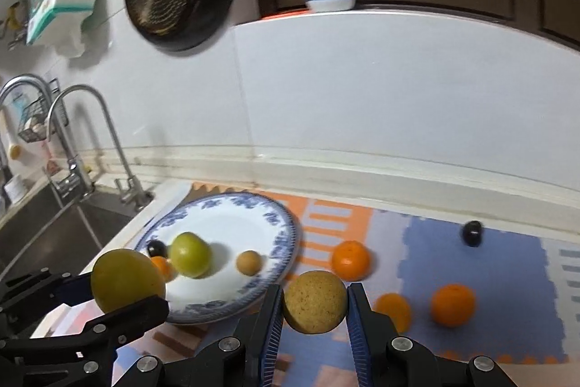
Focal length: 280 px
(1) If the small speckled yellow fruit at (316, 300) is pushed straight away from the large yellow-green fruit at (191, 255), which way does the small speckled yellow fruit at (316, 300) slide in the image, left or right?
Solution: Right
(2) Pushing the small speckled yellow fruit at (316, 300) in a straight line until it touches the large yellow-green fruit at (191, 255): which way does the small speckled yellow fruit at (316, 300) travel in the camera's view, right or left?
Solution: Left
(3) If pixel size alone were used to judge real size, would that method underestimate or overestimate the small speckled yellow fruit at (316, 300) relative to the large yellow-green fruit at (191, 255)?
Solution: Overestimate
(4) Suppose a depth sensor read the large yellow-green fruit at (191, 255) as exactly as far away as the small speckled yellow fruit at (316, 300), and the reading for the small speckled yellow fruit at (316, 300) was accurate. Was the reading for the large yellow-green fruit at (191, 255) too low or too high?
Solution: Too low
